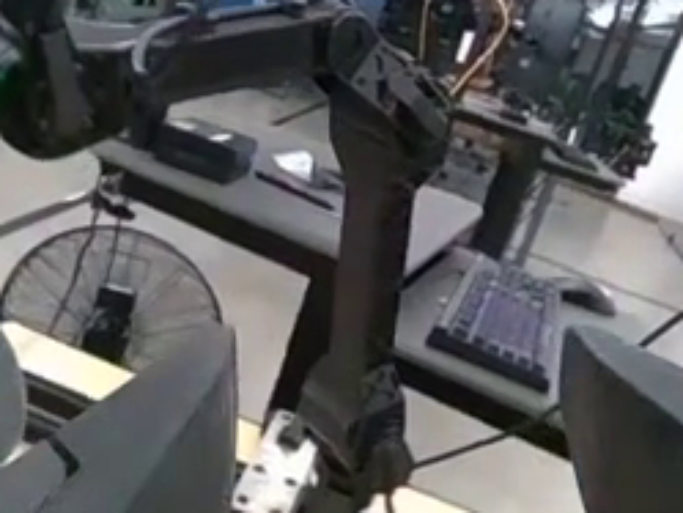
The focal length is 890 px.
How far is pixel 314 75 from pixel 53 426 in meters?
0.437

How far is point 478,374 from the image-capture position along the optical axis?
1.091 meters

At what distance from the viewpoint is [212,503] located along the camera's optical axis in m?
0.092

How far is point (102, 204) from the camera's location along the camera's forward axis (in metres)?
1.311

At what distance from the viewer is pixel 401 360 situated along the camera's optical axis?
1098 millimetres

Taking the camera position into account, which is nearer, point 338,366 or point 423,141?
point 423,141

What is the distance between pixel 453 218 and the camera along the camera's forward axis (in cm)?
149.8

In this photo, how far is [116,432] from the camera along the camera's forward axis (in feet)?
0.252

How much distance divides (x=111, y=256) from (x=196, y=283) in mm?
225

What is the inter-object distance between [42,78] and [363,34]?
0.714 ft

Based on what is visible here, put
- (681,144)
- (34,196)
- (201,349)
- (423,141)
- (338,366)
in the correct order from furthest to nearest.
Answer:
1. (681,144)
2. (34,196)
3. (338,366)
4. (423,141)
5. (201,349)

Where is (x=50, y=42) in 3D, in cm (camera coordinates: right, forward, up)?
(-13.1, 38.9, 9.6)

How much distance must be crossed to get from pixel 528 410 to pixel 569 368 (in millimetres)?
994

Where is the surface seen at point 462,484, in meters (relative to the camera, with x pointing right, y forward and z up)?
(0.379, 2.874, -0.716)

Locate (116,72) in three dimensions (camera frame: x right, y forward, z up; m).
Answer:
(-0.112, 0.434, 0.092)

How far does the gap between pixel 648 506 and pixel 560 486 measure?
124.82 inches

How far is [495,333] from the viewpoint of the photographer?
1.168 meters

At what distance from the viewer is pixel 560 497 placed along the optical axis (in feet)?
9.832

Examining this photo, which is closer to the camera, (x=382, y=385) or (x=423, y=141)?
(x=423, y=141)

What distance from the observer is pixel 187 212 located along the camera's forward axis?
124.4 centimetres

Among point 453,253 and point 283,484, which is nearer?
point 283,484

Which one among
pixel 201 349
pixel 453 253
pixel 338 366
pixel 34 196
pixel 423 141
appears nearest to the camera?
pixel 201 349

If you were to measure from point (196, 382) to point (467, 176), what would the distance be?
12.182 feet
